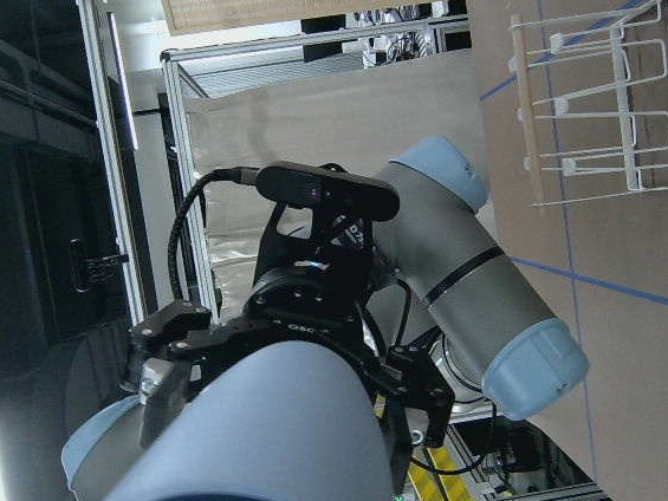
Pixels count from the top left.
Operator: Estimate the distance from the camera to point x=447, y=71.
[A] 1.886 metres
[B] 3.692 metres
Robot: A
Operator: From this vantage point, how far off is point x=220, y=386?
[A] 0.054 metres
[B] 0.110 metres
[C] 0.077 metres
[D] 0.157 metres
Robot: D
Operator: As seen in the photo, which lies farther from the camera: point x=213, y=392 or point x=395, y=173?
[A] point x=395, y=173
[B] point x=213, y=392
Robot: A
Operator: What's the depth of point x=202, y=20 in this frame?
[A] 0.916 metres
[B] 1.784 metres
Robot: B
Operator: Depth reading at point x=536, y=44?
[A] 0.993 metres
[B] 4.709 metres
[C] 2.162 metres
Robot: A
